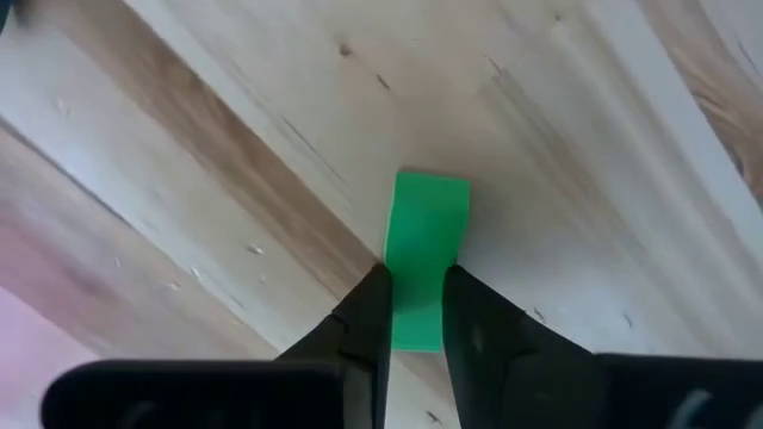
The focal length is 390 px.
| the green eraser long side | 0.049 m |
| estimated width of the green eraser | 0.017 m |
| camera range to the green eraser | 0.097 m |
